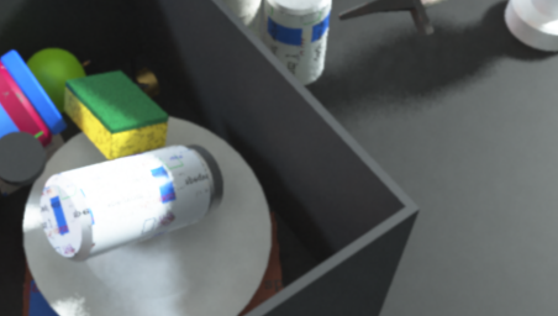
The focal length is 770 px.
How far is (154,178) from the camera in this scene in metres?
0.60

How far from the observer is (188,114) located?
825 millimetres

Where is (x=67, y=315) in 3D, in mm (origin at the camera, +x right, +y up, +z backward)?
(-171, -127, -614)

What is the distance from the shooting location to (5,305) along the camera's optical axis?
70.4 centimetres

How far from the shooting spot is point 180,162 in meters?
0.62

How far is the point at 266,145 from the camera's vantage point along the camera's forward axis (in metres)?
0.69

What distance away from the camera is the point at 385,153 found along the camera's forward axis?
2.651 ft

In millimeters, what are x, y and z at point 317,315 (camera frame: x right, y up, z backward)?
(28, -114, -563)

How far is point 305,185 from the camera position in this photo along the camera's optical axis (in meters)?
0.66

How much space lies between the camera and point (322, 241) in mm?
695

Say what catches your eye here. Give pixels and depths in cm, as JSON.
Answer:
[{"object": "cap", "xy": [19, 158], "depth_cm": 60.7}, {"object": "can", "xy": [298, 20], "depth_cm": 75.5}, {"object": "sponge", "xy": [115, 114], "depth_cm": 63.2}]
